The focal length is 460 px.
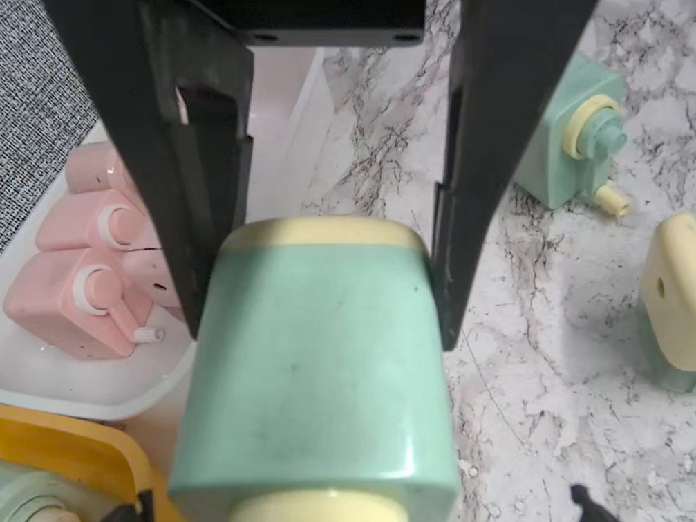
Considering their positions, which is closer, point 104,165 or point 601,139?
point 601,139

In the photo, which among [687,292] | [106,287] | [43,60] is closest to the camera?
[687,292]

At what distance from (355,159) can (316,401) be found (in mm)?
337

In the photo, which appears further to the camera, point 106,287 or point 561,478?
point 106,287

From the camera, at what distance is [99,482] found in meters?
0.284

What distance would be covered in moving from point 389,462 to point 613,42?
42.0 cm

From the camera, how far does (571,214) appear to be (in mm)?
306

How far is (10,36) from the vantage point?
0.532 metres

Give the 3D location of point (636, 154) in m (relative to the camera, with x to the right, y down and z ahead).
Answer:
(0.197, -0.068, 0.316)

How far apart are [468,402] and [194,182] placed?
0.209m

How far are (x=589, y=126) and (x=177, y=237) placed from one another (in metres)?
0.245

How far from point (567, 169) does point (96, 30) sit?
0.273 meters

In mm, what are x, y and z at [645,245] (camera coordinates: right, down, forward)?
(179, -9, 279)

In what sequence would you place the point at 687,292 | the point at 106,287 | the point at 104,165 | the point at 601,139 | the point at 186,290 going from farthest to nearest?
1. the point at 104,165
2. the point at 106,287
3. the point at 601,139
4. the point at 687,292
5. the point at 186,290

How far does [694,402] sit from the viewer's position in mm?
228

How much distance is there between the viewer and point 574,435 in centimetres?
23.6

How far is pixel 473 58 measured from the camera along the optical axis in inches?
3.12

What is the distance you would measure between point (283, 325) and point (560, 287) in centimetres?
23.7

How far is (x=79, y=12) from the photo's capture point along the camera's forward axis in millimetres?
86

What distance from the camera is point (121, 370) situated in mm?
352

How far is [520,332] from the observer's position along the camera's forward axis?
274 mm

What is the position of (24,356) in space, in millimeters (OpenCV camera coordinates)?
(-270, 75, 387)
